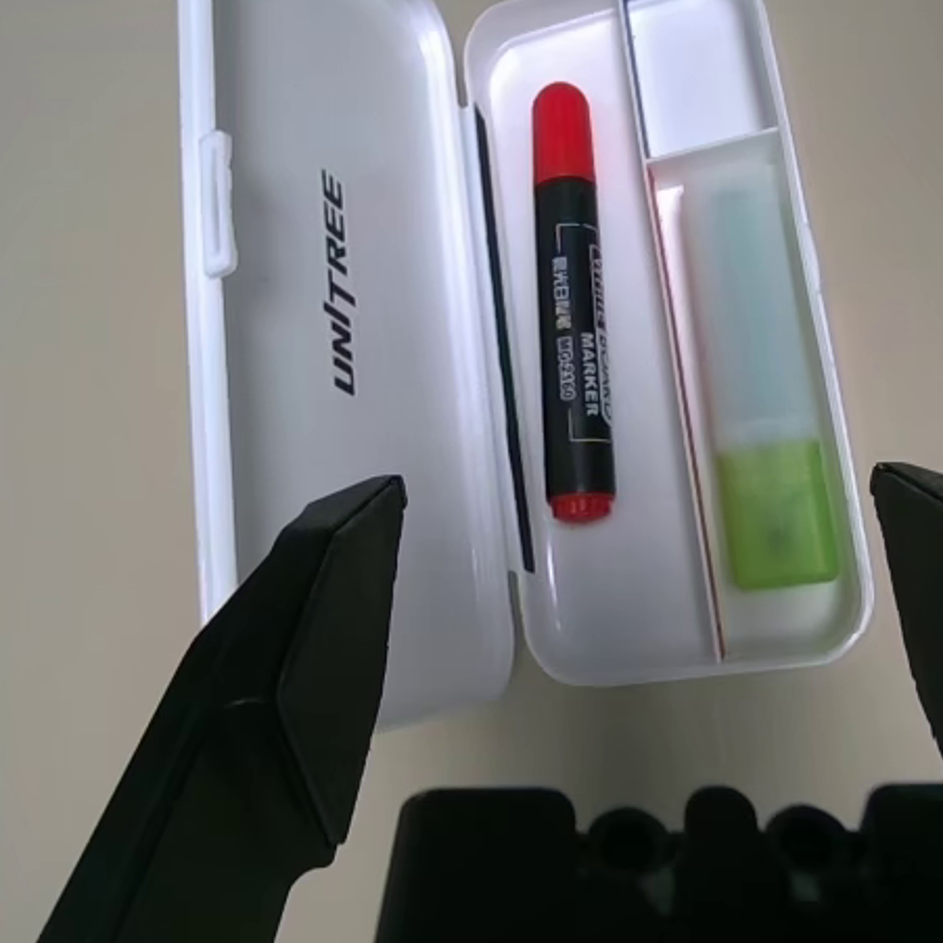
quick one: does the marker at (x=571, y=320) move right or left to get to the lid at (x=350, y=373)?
left

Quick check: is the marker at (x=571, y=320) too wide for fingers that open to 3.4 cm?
no

